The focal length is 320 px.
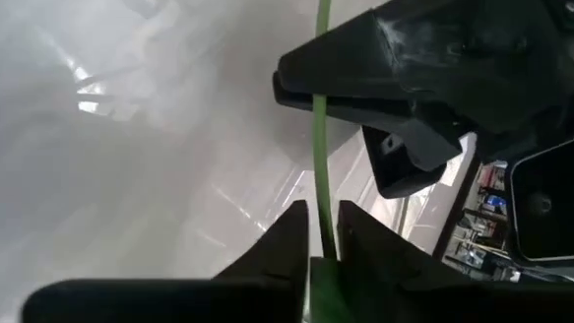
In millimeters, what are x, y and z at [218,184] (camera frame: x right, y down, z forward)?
(-28, 9, 130)

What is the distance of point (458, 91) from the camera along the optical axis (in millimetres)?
105

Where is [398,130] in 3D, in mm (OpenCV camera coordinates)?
(48, -13, 135)

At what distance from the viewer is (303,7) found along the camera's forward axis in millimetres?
142

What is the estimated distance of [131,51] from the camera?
90 millimetres

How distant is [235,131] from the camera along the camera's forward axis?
5.12 inches

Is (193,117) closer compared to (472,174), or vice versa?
(193,117)

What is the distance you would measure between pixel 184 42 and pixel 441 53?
86 millimetres

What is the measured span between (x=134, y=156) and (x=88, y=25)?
3.8 cm

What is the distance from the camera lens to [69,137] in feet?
0.276

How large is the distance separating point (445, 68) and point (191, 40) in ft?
0.279

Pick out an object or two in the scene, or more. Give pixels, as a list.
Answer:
- stalk (320,129)

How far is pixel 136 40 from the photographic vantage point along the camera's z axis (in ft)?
0.298

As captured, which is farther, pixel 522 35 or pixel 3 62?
pixel 522 35

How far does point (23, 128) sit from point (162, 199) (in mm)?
46

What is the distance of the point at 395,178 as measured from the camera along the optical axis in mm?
183

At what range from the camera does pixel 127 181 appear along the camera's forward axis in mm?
100

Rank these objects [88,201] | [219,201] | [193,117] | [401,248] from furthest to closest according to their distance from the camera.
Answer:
1. [219,201]
2. [193,117]
3. [88,201]
4. [401,248]
